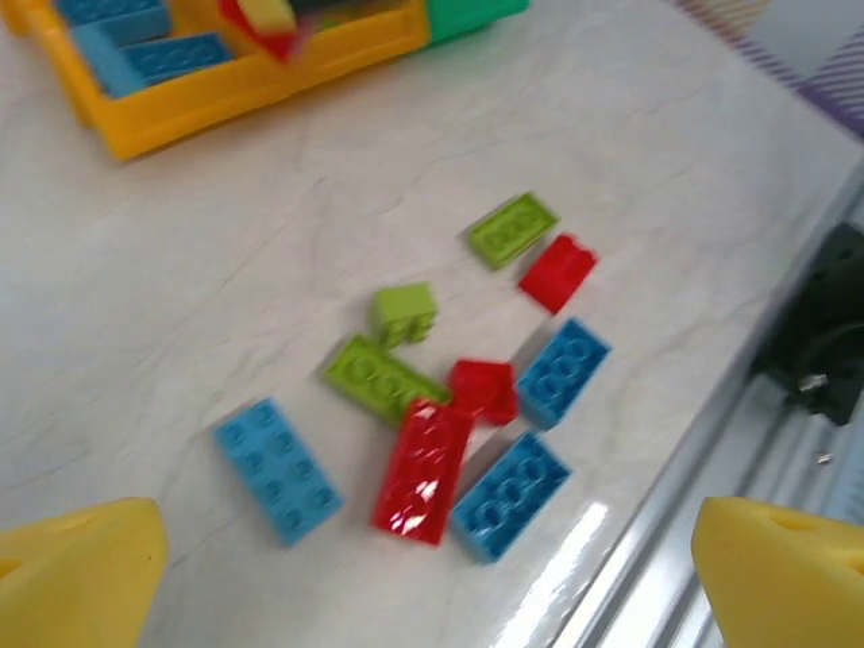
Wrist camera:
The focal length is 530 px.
(1) If the image is given a quarter turn clockwise, would the blue brick at <277, 466> end up below or above the red lego at <564, 263>?
Solution: above
(2) To slide the red lego at <564, 263> horizontally in the image until it touches the blue brick at <277, 466>, which way does the red lego at <564, 263> move, left or right?
Solution: left
